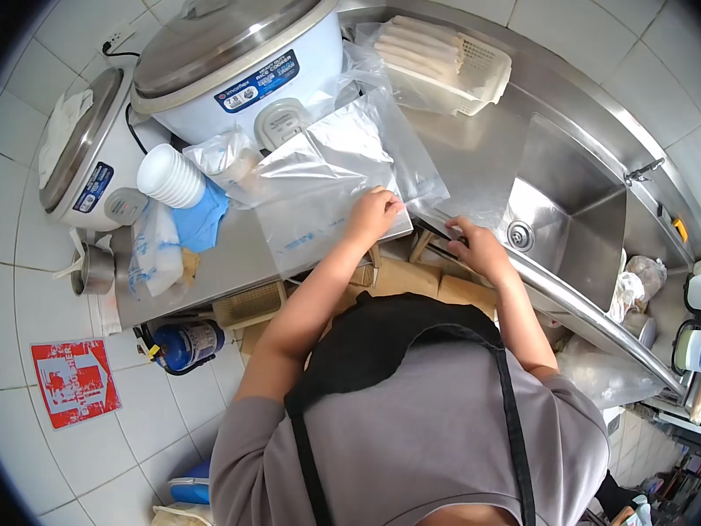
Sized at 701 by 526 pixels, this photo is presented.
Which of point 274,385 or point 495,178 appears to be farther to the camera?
point 495,178

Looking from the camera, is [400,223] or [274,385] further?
[400,223]

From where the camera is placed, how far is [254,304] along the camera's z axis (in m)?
1.14

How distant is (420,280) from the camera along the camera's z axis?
4.280 feet

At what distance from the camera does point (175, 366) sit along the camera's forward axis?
668mm

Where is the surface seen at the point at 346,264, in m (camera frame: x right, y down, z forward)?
(-0.006, 0.002, 0.402)

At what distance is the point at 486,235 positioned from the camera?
0.37 meters

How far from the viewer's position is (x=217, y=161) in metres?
0.38

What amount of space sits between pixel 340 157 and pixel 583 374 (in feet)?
4.29

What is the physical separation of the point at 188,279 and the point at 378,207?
43.3 centimetres

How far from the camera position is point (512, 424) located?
0.537 ft

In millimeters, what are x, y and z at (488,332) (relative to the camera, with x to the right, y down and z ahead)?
(149, 76, 258)

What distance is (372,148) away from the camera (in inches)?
18.71

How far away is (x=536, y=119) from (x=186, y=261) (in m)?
0.99

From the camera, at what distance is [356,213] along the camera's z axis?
1.430ft

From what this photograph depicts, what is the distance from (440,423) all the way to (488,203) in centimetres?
47.6

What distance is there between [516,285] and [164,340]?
3.040ft

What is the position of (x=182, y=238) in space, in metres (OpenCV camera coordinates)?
(-0.391, -0.059, 0.535)

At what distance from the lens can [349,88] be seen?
519mm

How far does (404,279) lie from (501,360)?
3.562 feet
